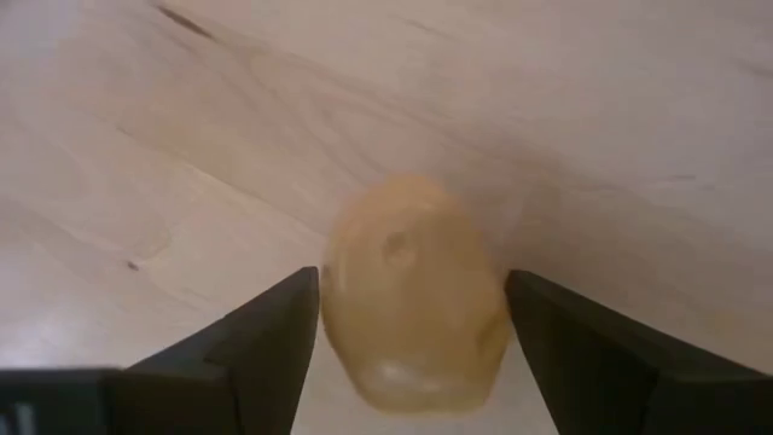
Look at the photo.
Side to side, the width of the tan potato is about 2 inches.
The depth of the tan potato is 4 inches.
